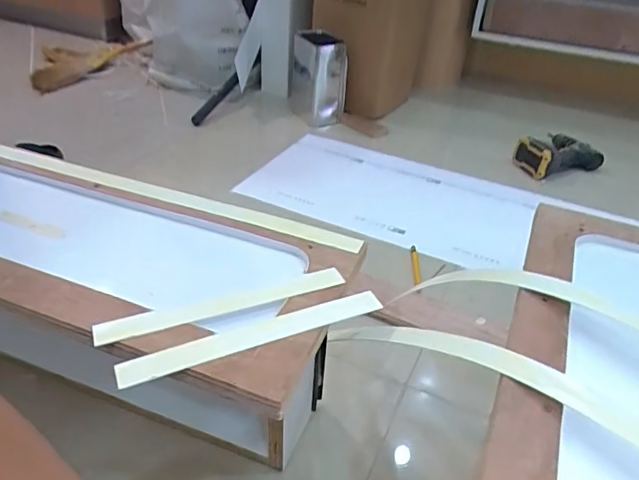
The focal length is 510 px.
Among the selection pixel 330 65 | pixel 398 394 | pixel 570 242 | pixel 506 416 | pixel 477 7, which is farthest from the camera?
pixel 477 7

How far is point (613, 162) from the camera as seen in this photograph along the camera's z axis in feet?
4.437

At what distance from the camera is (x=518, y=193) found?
1.221 m

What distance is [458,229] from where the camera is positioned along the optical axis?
1.344 m

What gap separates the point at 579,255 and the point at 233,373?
40.6 cm

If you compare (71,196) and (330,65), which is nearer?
(71,196)

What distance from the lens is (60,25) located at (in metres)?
2.225

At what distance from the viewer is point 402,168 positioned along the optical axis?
1.304m

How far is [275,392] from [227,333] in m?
0.082

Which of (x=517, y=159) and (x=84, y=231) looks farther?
(x=517, y=159)

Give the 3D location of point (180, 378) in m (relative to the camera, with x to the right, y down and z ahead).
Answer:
(-0.119, 0.118, 0.435)

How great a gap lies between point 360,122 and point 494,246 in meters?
0.529

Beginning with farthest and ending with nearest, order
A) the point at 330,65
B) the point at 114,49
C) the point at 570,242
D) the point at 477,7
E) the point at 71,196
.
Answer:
the point at 114,49, the point at 477,7, the point at 330,65, the point at 71,196, the point at 570,242

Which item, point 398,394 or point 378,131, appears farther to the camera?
point 378,131

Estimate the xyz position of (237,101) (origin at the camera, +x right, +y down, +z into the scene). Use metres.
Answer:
(-0.257, -0.432, 1.598)

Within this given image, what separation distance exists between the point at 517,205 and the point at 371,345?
65.3 cm

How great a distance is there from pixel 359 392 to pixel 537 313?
364 millimetres

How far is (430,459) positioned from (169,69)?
151.4cm

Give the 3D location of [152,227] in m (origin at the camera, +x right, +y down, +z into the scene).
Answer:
(-0.210, -0.016, 0.641)

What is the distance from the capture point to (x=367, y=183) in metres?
1.358

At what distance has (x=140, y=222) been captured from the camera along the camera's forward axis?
0.645 m

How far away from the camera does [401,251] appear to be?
41.41 inches

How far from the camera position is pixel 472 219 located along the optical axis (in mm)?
1311
